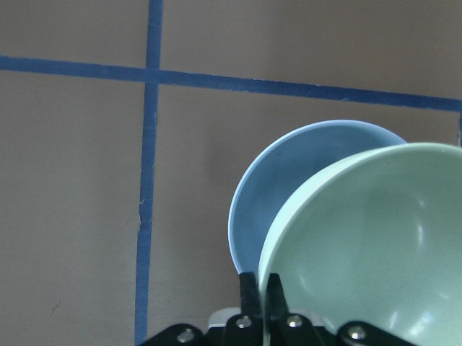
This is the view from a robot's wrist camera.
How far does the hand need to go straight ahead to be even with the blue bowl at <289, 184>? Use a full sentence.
In the gripper's forward direction, the gap from the tips to the blue bowl at <289, 184> measures 8.8 centimetres.
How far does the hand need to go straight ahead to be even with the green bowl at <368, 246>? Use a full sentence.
In the gripper's forward direction, the gap from the tips to the green bowl at <368, 246> measures 2.8 centimetres.
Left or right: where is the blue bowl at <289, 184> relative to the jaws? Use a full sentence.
In the photo, the blue bowl at <289, 184> is found to the right of the gripper.
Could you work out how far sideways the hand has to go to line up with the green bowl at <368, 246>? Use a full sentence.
Measured sideways from the fingers, the position of the green bowl at <368, 246> is 6.3 centimetres to the right.
